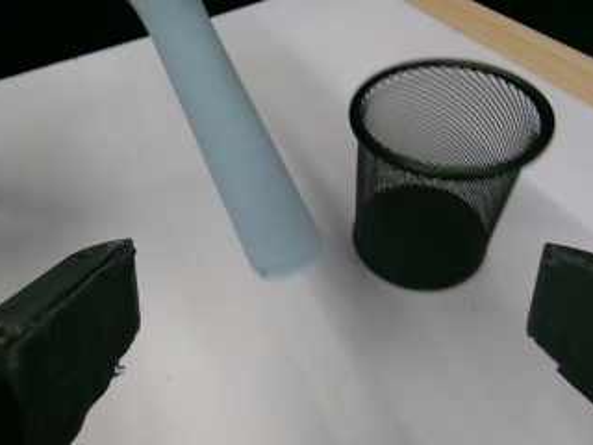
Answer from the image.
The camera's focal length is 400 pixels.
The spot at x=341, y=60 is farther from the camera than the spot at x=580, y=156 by 119 mm.
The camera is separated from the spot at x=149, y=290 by 258 mm.
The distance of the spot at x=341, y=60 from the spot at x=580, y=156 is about 231 mm.
